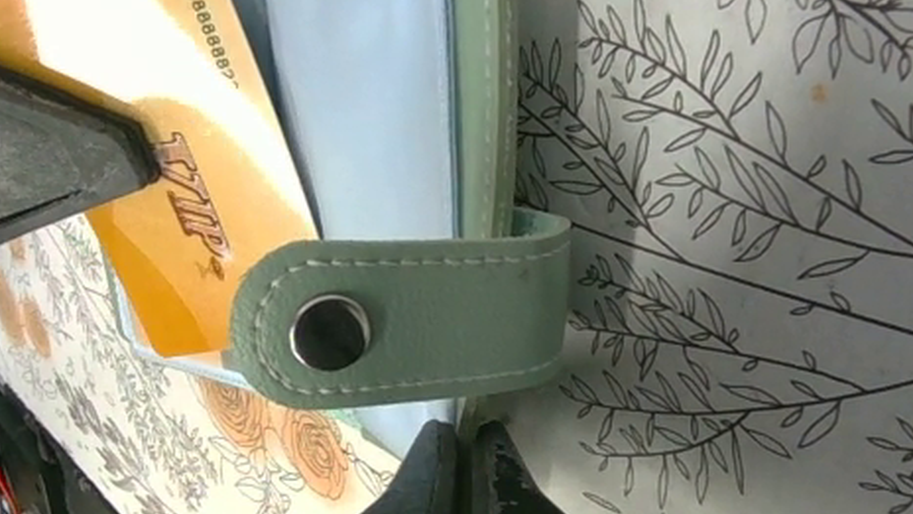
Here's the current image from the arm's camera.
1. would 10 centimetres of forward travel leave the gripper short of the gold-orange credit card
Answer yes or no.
No
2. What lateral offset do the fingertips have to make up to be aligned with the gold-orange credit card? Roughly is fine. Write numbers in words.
Left seven centimetres
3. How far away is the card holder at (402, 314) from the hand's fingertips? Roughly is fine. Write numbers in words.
Five centimetres
